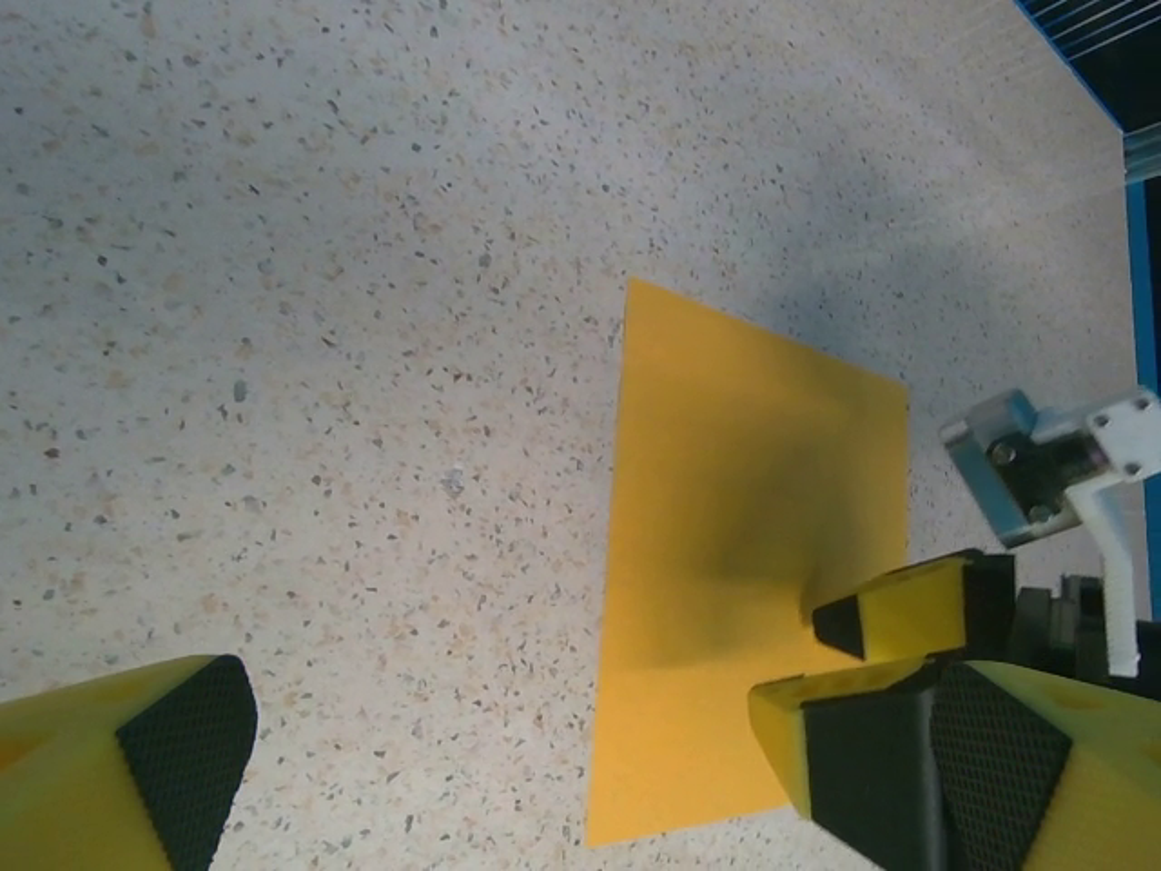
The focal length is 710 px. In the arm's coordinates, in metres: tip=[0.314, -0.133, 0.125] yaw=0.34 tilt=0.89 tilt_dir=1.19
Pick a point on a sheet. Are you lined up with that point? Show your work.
Sheet: pixel (726, 472)
Going straight down, the gripper lands at: (313, 617)
Gap right in the image ~ 0.158 m
Gap up in the image ~ 0.048 m
Image right, in the arm's axes = (cos(yaw), sin(yaw)) = (cos(0.34), sin(0.34)) = (0.943, 0.333)
Image up, in the arm's axes = (-sin(yaw), cos(yaw)) = (-0.333, 0.943)
Move = gap right * image right + gap up * image up = 0.158 * (0.943, 0.333) + 0.048 * (-0.333, 0.943) = (0.133, 0.098) m
New position = tip + move = (0.314, -0.133) + (0.133, 0.098) = (0.447, -0.035) m
Distance to move = sqrt(0.133**2 + 0.098**2) = 0.165 m
Lined up (within 0.02 m)? 0.165 >= 0.02, so no
